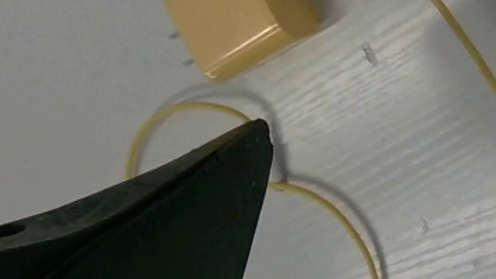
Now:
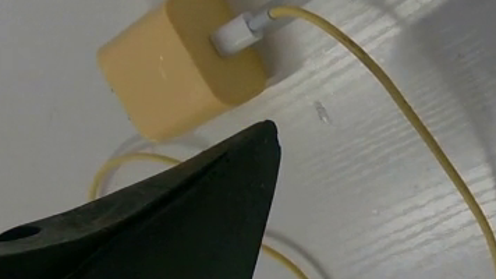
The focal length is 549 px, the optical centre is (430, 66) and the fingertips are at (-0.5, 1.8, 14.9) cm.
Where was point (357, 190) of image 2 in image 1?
[401, 132]
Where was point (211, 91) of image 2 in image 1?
[276, 22]
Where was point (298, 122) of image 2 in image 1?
[346, 63]
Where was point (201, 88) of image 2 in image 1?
[266, 20]
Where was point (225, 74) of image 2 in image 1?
[285, 12]
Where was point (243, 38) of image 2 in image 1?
out of view
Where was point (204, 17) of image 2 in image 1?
out of view
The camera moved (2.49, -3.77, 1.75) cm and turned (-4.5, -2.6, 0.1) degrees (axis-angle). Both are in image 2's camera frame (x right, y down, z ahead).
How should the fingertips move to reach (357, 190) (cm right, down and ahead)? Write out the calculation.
Same point in image 1: (401, 132)
Lens distortion: small
With the camera's turn undone = (401, 132) rotated by (4.5, 2.6, -0.1) degrees = (426, 89)
Parallax in y = 89 - 190 = -101 px
Pixels from centre = 89 - 66 = 23 px
Depth = (focal length × move down - pixels from centre × move ahead) / parallax = (549 × (-3.77) - 23 × 1.75) / (-101) = (-2069.73 - 40.25) / (-101) = -2109.98 / (-101) = 20.9 cm
Right of the camera = (x - centre x) × depth / focal length = (357 - 430) × 20.9 / 549 = -2.8 cm
Down from the camera = (y - centre y) × depth / focal length = (190 - 66) × 20.9 / 549 = 4.7 cm
From the fingertips = (right, down, depth) - fingertips = (-2.8, 4.7, 20.9) - (-0.5, 1.8, 14.9) = (-2.3, 2.9, 6.0) cm
Is that point where the fingertips would close? no
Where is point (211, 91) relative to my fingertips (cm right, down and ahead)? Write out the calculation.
Same point in image 1: (276, 22)
Lens distortion: small
With the camera's turn undone = (276, 22) rotated by (4.5, 2.6, -0.1) degrees = (301, -21)
Parallax in y = -21 - 91 = -112 px
Pixels from centre = -21 - 66 = -87 px
Depth = (focal length × move down - pixels from centre × move ahead) / parallax = (549 × (-3.77) - (-87) × 1.75) / (-112) = (-2069.73 - (-152.25)) / (-112) = -1917.48 / (-112) = 17.1 cm
Right of the camera = (x - centre x) × depth / focal length = (211 - 430) × 17.1 / 549 = -6.8 cm
Down from the camera = (y - centre y) × depth / focal length = (91 - 66) × 17.1 / 549 = 0.8 cm
From the fingertips = (right, down, depth) - fingertips = (-6.8, 0.8, 17.1) - (-0.5, 1.8, 14.9) = (-6.3, -1.0, 2.2) cm
Is that point where the fingertips would close? no
